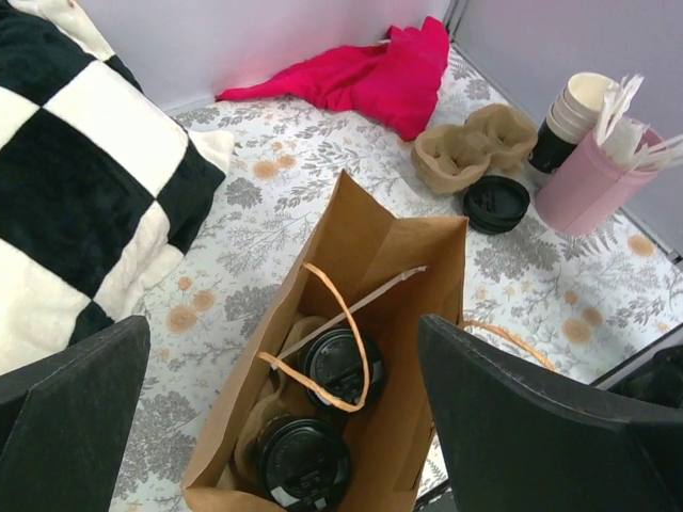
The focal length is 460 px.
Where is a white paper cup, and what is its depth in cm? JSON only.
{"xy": [587, 84], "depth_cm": 68.2}
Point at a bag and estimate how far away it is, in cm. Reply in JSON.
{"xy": [367, 245], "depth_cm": 40.2}
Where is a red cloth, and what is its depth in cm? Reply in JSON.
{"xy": [376, 80], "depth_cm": 82.7}
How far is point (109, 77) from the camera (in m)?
0.581
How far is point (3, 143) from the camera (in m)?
0.465
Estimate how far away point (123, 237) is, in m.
0.533
